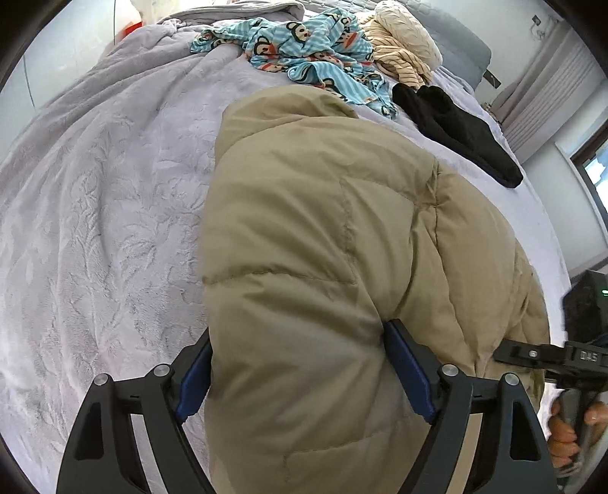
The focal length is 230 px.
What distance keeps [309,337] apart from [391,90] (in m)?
0.708

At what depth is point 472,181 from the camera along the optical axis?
39.3cm

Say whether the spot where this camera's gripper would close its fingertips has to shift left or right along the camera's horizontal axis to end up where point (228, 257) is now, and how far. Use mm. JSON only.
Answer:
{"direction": "left", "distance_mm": 30}

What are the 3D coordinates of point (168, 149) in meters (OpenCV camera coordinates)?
(-0.156, -0.126, 0.213)

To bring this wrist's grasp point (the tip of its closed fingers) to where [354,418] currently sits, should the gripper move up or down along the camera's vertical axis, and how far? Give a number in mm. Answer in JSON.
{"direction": "down", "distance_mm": 33}

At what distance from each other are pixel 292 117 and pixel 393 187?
7.5 centimetres

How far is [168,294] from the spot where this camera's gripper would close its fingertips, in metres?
0.106

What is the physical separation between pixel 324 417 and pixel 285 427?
0.016 meters

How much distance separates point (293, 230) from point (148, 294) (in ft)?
0.444

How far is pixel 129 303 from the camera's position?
0.141 meters

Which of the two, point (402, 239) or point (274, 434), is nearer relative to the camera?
point (274, 434)

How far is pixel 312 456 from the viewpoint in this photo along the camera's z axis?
7.2cm

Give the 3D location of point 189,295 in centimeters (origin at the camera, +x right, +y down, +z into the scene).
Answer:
(-8.7, 2.7, 16.1)

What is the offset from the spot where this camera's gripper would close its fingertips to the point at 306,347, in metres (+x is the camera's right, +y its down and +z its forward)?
(0.000, -0.003, -0.049)

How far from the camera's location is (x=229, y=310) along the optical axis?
0.083 metres

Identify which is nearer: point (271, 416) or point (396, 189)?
point (271, 416)

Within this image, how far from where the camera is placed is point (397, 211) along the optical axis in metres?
0.109

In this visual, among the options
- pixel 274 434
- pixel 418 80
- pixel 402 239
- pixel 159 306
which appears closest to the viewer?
pixel 274 434

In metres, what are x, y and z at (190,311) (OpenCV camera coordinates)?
(-0.085, 0.038, 0.156)

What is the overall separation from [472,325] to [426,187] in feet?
0.275

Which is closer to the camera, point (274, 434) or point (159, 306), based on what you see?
point (274, 434)

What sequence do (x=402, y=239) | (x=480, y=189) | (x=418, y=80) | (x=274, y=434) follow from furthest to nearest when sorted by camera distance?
1. (x=418, y=80)
2. (x=480, y=189)
3. (x=402, y=239)
4. (x=274, y=434)

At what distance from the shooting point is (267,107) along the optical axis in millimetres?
129

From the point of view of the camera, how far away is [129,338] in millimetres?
132

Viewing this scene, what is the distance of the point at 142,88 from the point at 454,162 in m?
0.575

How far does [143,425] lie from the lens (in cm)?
10.8

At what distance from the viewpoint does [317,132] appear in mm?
112
